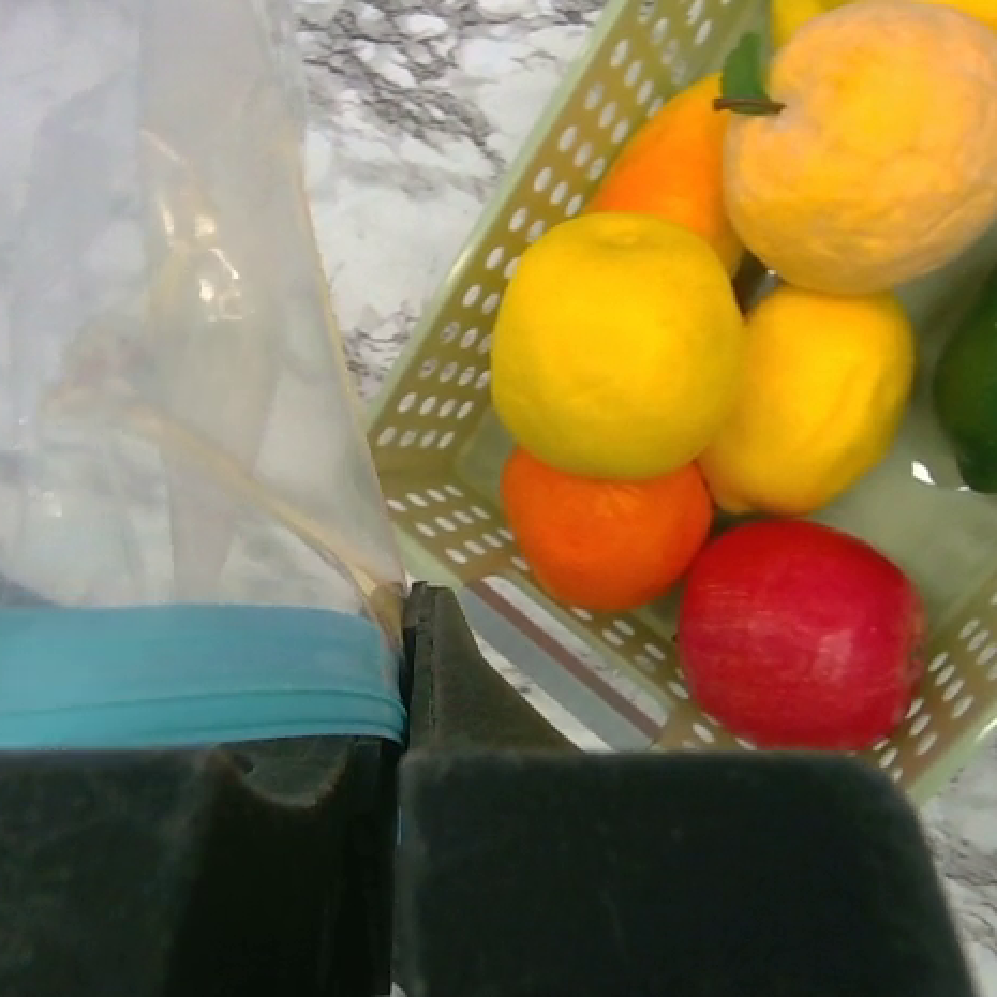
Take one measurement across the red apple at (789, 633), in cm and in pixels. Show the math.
Physical span ≈ 7.1 cm
Edges: (681, 623), (920, 647)
Span in pixels = √((920 − 681)² + (647 − 623)²) = 240 px
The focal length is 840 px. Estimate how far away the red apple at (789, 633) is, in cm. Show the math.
Distance = focal length × physical span ÷ span in pixels = 840 × 7.1 ÷ 240 = 24.9 cm
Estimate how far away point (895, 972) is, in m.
0.029
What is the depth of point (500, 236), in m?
0.281
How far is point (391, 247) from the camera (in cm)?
38.2
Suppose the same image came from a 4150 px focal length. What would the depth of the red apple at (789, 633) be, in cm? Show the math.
Distance = focal length × physical span ÷ span in pixels = 4150 × 7.1 ÷ 240 = 122.8 cm
